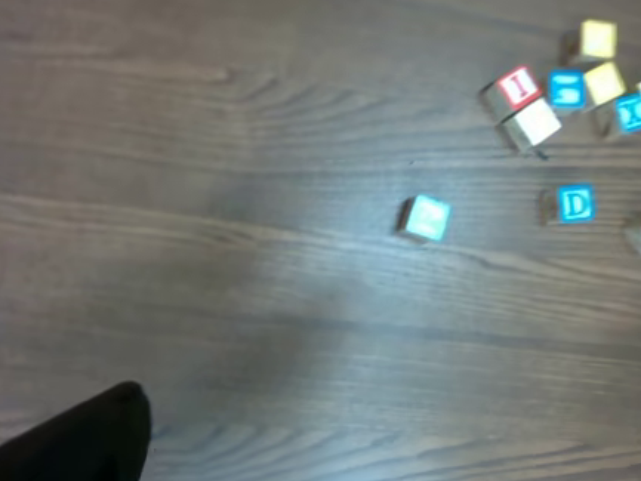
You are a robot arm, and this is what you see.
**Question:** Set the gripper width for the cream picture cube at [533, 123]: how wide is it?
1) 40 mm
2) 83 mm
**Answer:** 1

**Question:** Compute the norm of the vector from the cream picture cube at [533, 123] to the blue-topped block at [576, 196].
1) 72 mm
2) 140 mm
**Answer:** 1

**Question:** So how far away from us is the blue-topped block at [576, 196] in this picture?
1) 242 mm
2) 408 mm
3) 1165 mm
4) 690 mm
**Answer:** 2

